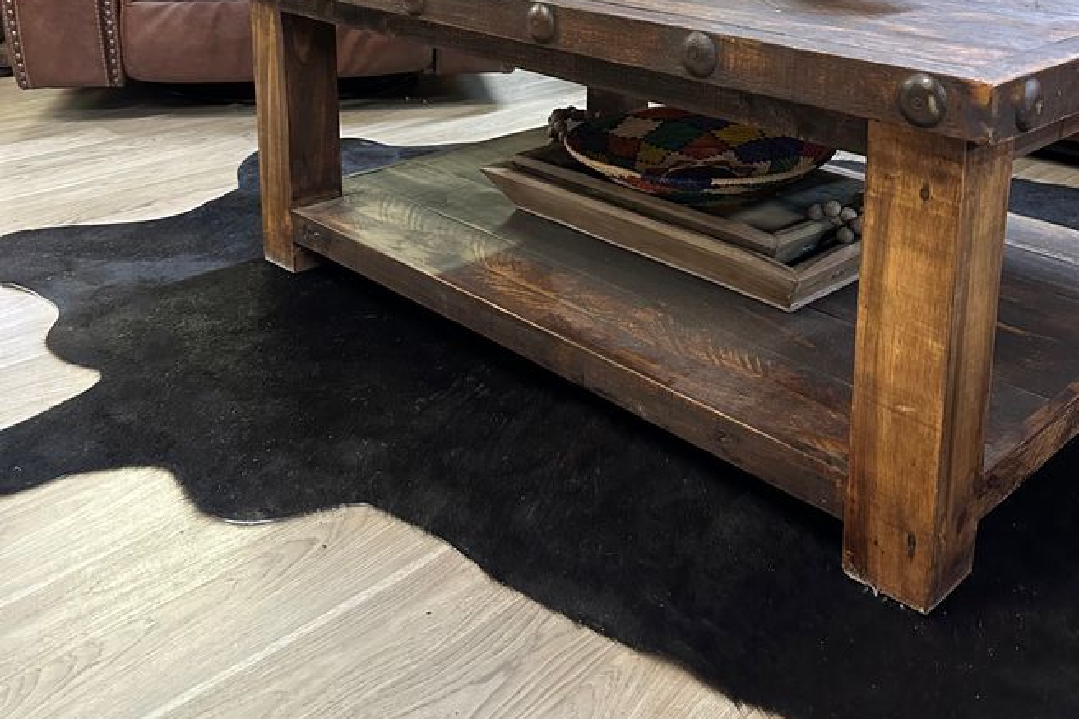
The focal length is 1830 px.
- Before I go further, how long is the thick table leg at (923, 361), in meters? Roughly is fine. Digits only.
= 0.4
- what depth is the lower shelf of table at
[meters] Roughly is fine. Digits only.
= 2.0
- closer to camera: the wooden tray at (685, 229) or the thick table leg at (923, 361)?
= thick table leg
